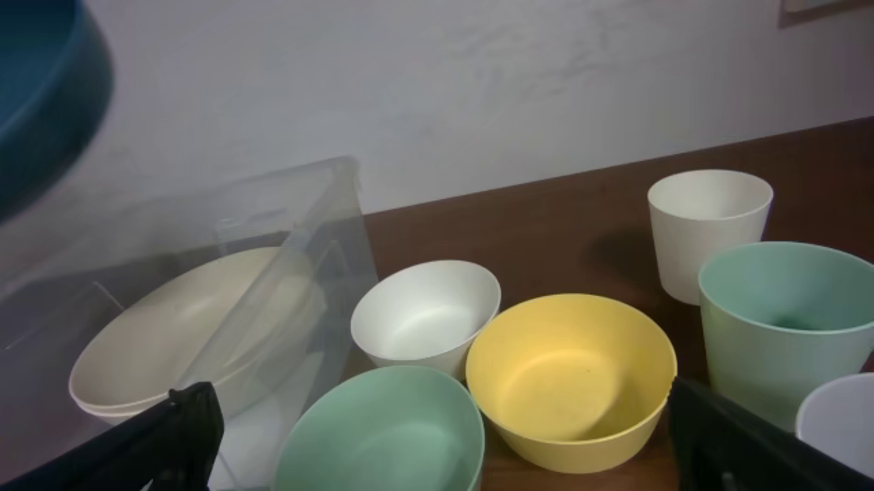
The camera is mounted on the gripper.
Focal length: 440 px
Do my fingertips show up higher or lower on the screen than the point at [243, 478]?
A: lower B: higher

B

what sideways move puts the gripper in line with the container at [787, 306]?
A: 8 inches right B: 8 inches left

A

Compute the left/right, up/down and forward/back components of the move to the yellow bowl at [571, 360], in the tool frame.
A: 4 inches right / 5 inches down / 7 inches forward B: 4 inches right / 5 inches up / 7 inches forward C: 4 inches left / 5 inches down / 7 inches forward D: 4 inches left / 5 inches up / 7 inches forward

A

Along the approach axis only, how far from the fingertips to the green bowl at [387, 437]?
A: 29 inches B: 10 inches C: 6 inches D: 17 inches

C

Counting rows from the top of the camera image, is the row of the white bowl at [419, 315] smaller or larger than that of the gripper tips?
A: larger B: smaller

B

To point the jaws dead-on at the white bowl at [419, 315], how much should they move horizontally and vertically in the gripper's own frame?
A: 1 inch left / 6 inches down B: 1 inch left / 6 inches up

A

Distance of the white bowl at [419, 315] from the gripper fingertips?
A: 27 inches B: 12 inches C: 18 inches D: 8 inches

B

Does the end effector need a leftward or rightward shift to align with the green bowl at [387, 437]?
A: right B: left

B

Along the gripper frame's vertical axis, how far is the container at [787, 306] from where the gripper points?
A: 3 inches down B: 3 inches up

A

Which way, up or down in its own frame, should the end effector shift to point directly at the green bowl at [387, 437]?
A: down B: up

A

